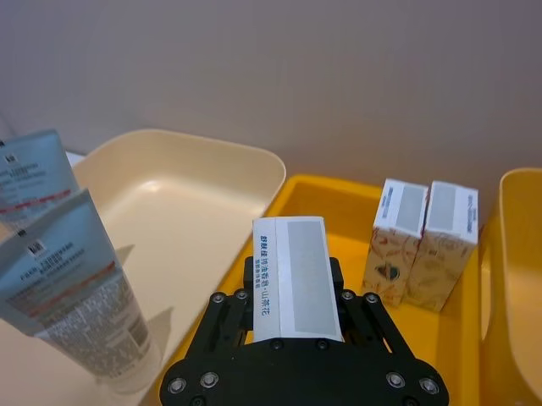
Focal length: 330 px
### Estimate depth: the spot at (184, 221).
16.5 in.

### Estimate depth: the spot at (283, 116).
13.6 in.

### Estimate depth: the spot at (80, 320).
8.3 in.

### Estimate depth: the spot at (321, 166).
14.4 in.

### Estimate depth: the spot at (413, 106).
11.2 in.

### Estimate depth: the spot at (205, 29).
12.6 in.

